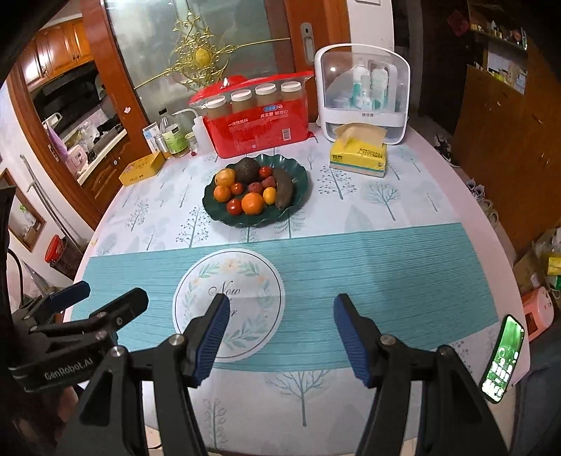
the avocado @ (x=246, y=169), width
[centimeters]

5.5 centimeters

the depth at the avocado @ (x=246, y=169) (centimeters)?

45.6 centimeters

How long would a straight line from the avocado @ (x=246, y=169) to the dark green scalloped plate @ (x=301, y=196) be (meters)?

0.143 meters

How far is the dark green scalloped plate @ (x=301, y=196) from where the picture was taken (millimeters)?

418 millimeters

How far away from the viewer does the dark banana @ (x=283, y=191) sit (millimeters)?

419 millimeters

